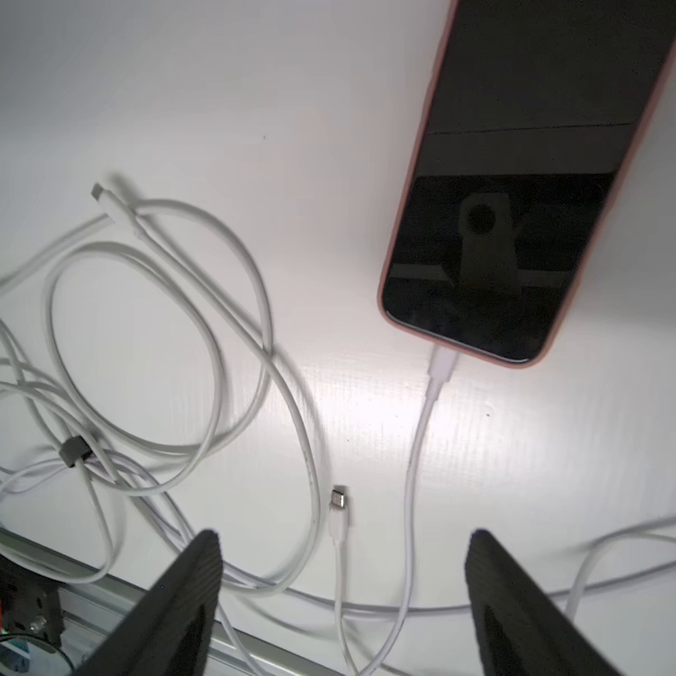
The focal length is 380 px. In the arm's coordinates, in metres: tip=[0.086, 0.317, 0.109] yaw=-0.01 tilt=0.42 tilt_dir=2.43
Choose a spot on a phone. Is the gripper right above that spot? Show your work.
Phone: pixel (547, 71)
Spot straight below the gripper: (409, 402)
Error right in the picture ~ 0.046 m
Error up in the picture ~ 0.126 m
Picture right, in the arm's axes = (cos(yaw), sin(yaw)) = (cos(-0.01), sin(-0.01)) = (1.000, -0.010)
Picture up, in the arm's axes = (-sin(yaw), cos(yaw)) = (0.010, 1.000)
Move = error right * picture right + error up * picture up = 0.046 * (1.000, -0.010) + 0.126 * (0.010, 1.000) = (0.047, 0.126) m
New position = tip + move = (0.086, 0.317) + (0.047, 0.126) = (0.133, 0.443) m
Length of the move = sqrt(0.047**2 + 0.126**2) = 0.134 m
Lined up (within 0.02 m)? 0.134 >= 0.02, so no
